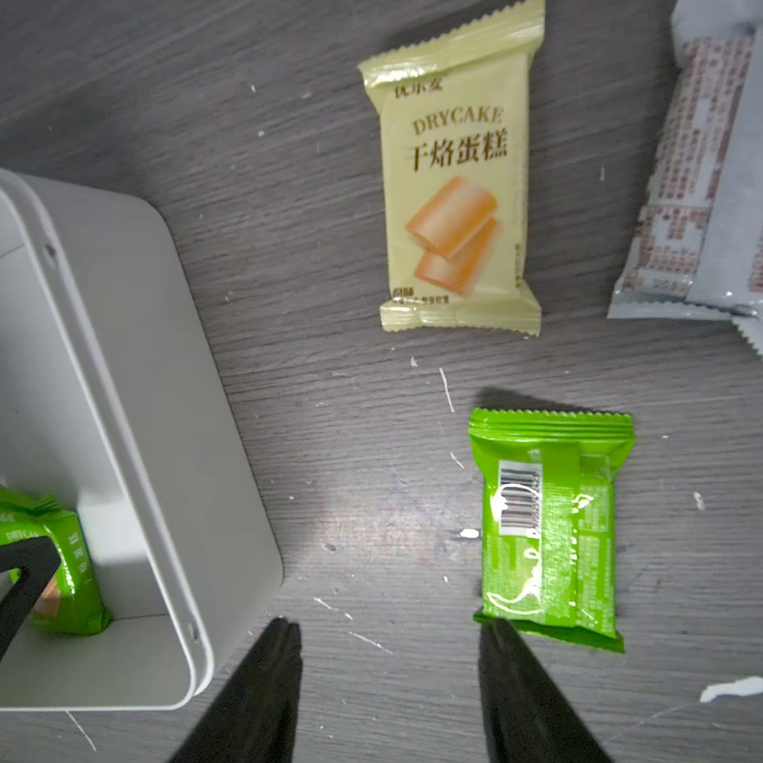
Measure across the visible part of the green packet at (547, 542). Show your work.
Physical size: about 7.9 cm
Edges: (545, 634), (552, 412)
Size in pixels = sqrt((552 - 545)^2 + (634 - 412)^2) = 222 px
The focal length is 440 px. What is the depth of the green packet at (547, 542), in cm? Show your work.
Distance = focal length * physical size / size in pixels = 440 * 7.9 / 222 = 15.7 cm
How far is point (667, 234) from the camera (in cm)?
12.5
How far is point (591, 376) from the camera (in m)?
0.15
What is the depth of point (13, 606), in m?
0.17
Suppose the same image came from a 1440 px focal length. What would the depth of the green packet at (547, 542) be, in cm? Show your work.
Distance = focal length * physical size / size in pixels = 1440 * 7.9 / 222 = 51.2 cm
